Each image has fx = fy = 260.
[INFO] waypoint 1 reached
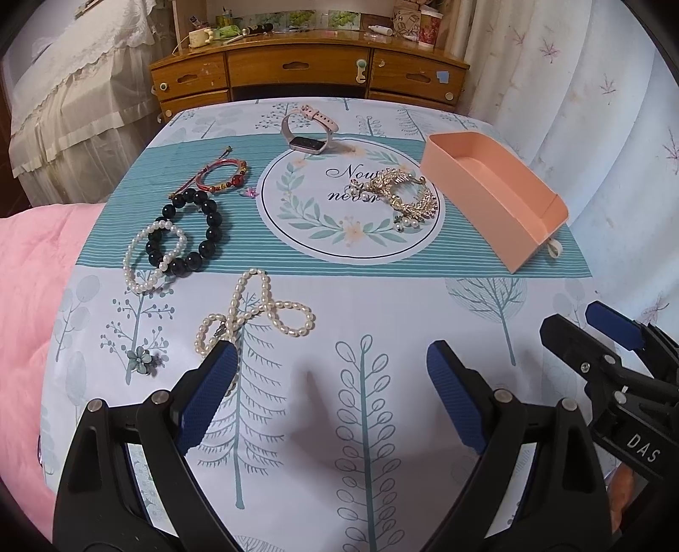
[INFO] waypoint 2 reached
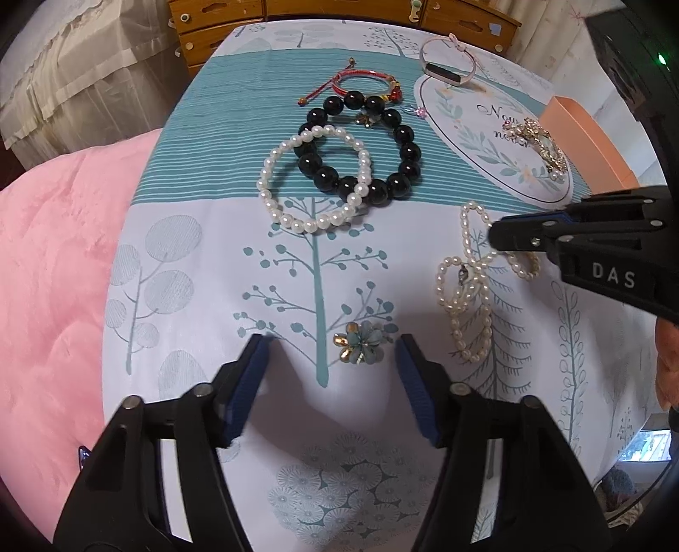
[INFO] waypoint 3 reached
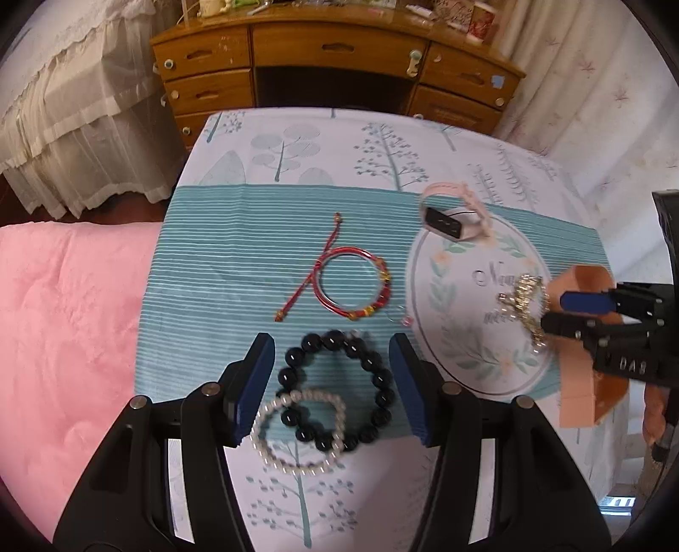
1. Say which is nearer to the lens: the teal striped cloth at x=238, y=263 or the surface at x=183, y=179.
teal striped cloth at x=238, y=263
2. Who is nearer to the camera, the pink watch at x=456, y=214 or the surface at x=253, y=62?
pink watch at x=456, y=214
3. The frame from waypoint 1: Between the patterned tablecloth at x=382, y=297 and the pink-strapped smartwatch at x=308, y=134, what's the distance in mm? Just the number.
254
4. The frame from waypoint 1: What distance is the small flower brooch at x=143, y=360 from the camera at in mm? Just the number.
152
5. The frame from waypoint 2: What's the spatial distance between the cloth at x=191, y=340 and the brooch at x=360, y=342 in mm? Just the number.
90
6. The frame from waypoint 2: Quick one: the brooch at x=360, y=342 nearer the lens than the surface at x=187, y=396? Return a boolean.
false
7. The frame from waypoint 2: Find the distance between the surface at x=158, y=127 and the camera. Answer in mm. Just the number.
787
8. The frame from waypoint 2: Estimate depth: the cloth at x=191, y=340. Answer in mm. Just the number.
122
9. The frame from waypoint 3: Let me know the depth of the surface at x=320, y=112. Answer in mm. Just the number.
313
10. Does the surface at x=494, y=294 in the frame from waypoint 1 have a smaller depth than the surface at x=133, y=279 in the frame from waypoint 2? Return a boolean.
false
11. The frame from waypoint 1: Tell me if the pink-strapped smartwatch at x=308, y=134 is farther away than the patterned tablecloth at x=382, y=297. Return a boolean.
true
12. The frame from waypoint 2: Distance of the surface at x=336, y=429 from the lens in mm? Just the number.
111
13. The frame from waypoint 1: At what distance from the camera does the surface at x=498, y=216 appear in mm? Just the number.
213
